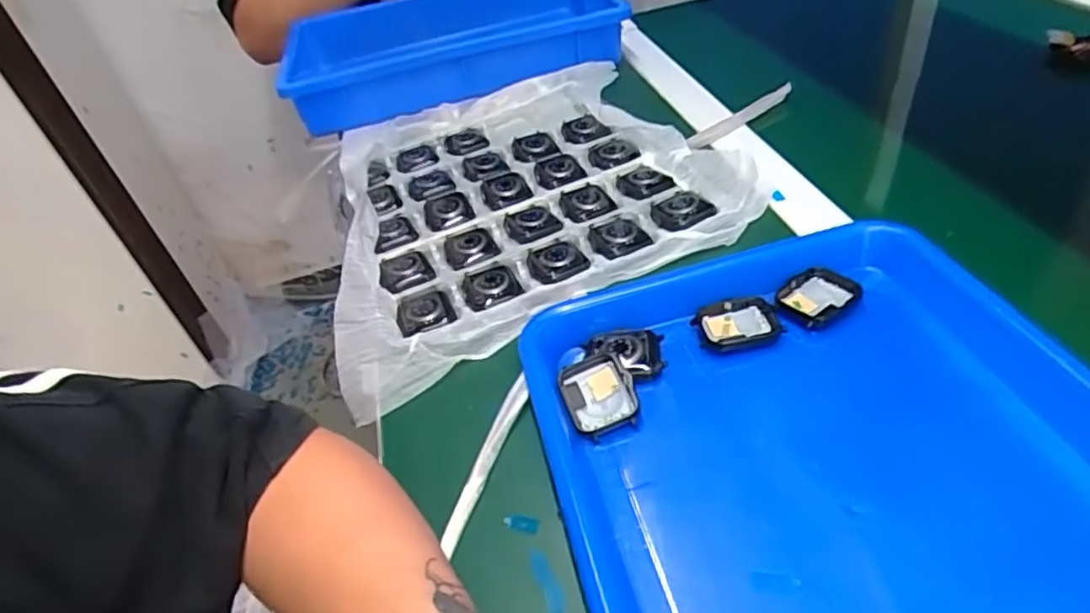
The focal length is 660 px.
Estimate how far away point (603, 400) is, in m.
0.363
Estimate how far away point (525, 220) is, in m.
0.541
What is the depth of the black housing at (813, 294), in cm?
39.9
